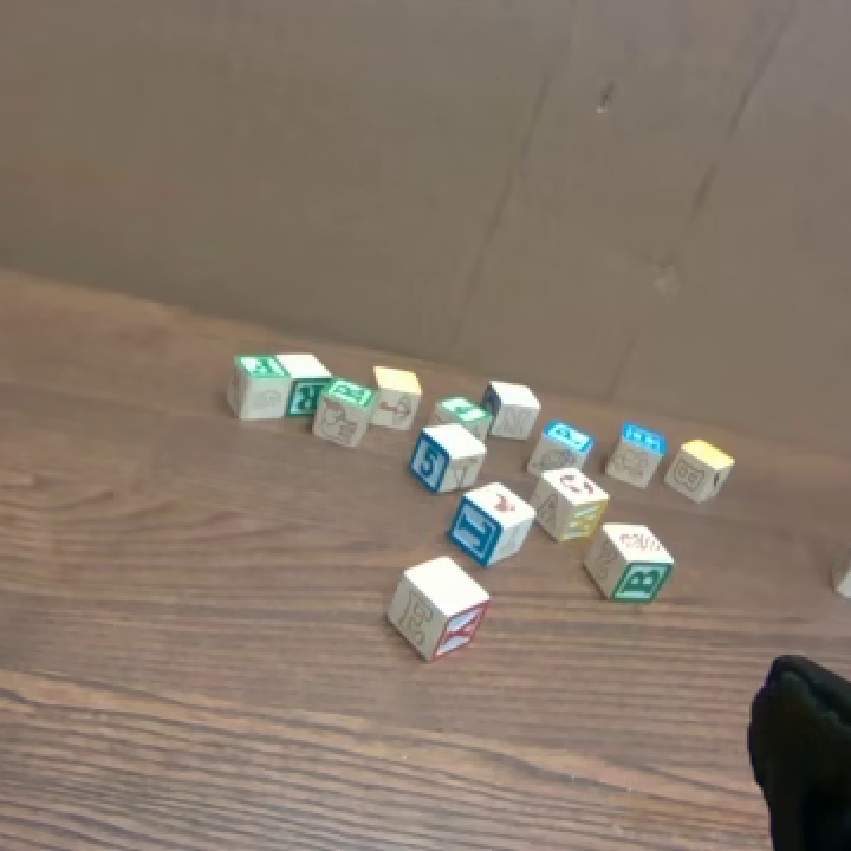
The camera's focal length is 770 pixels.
If objects in the photo were listed from top to bottom, which of the teal-faced cube at x=258, y=388 or the wooden cube at x=495, y=516 would come earlier? the teal-faced cube
If someone pokes the left side of the teal-faced cube at x=258, y=388 from the camera's perspective, does it slide closer or farther with respect to the small cube at x=438, y=611? closer
From this camera angle, which side of the teal-faced cube at x=258, y=388 should you search to find the small cube at x=438, y=611: right or left? right
If I tell the robot to shift its gripper leftward in the camera frame, will that help it reach the wooden cube at x=495, y=516? no
